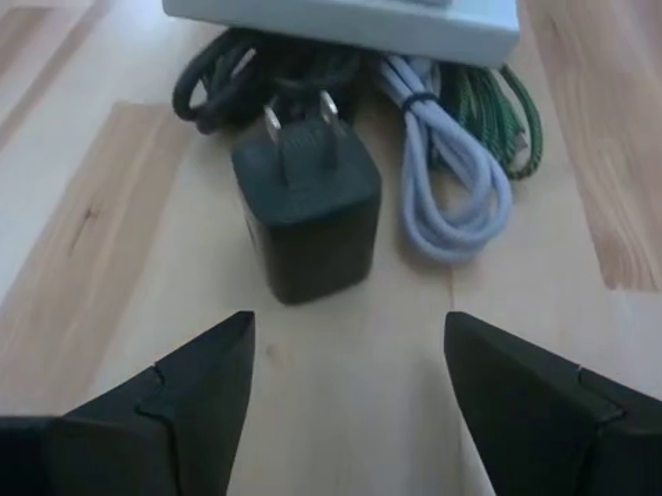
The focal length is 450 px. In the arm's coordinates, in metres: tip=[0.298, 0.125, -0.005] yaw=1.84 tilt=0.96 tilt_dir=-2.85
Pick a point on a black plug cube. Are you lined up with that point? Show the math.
Black plug cube: at (306, 215)
Where the gripper would land if lowered vertically: (350, 348)
Offset right in the picture ≈ -0.010 m
Offset up in the picture ≈ 0.015 m
Picture right, in the arm's axes = (cos(yaw), sin(yaw)) = (cos(1.84), sin(1.84)) = (-0.266, 0.964)
Picture up, in the arm's axes = (-sin(yaw), cos(yaw)) = (-0.964, -0.266)
Move = offset right · picture right + offset up · picture up = -0.010 · (-0.266, 0.964) + 0.015 · (-0.964, -0.266) = (-0.012, -0.014) m
New position = tip + move = (0.298, 0.125) + (-0.012, -0.014) = (0.286, 0.111) m
Distance to move = √((-0.012)² + (-0.014)²) = 0.018 m
Lined up (within 0.02 m)? 0.018 < 0.02, so yes
